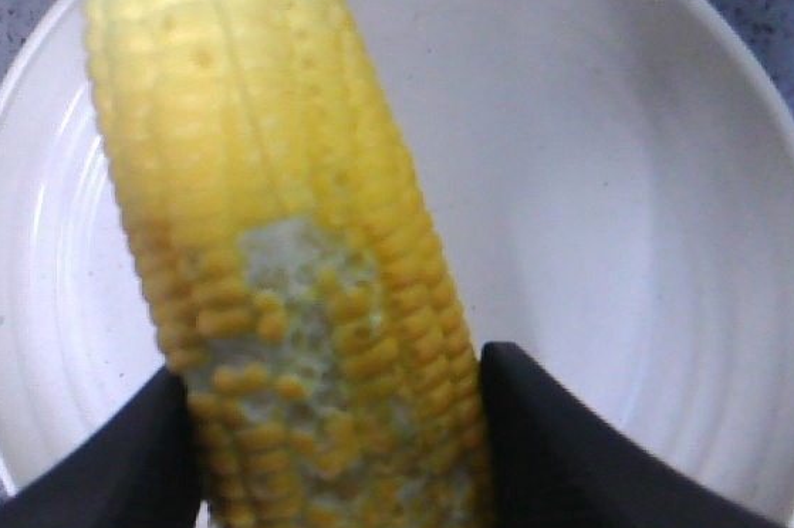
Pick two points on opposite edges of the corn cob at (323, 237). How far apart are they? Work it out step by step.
Physical size ≈ 4.1 cm
Edges: (144, 291), (423, 208)
Size in pixels = √((423 - 144)² + (291 - 208)²) = 291 px
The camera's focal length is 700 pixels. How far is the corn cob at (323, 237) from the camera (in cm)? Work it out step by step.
Distance = focal length · physical size / size in pixels = 700 · 4.1 / 291 = 9.9 cm
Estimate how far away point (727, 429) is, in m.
0.143
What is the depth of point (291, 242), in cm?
9.2
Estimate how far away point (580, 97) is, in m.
0.152
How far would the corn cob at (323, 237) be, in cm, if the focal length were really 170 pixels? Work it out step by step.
Distance = focal length · physical size / size in pixels = 170 · 4.1 / 291 = 2.4 cm
